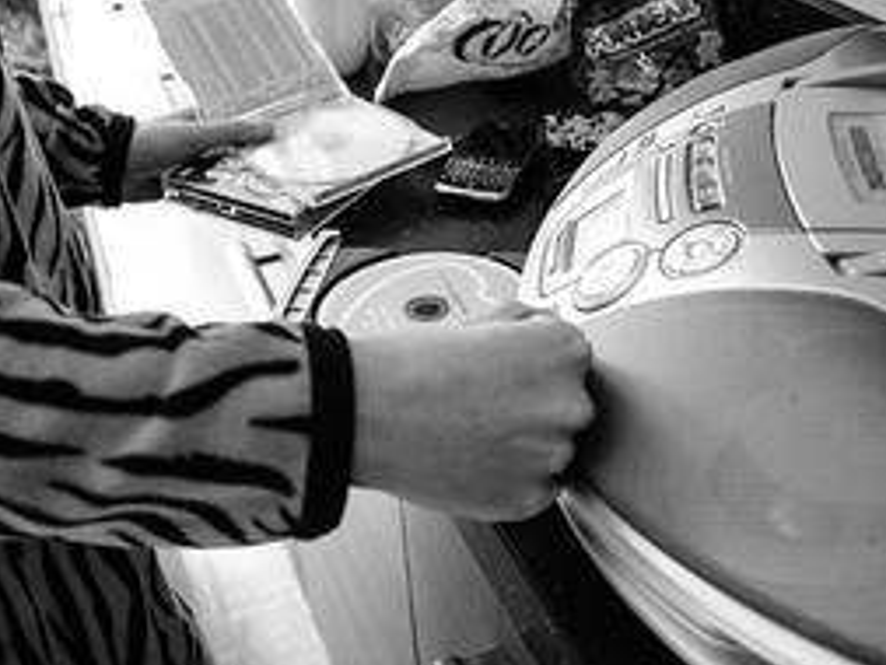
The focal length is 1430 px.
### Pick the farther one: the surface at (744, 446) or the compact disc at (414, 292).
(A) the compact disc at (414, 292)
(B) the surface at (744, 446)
(A)

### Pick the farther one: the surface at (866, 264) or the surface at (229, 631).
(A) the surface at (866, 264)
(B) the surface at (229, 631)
(B)

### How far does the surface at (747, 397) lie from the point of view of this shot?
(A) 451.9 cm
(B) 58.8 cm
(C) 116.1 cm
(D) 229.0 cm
(B)

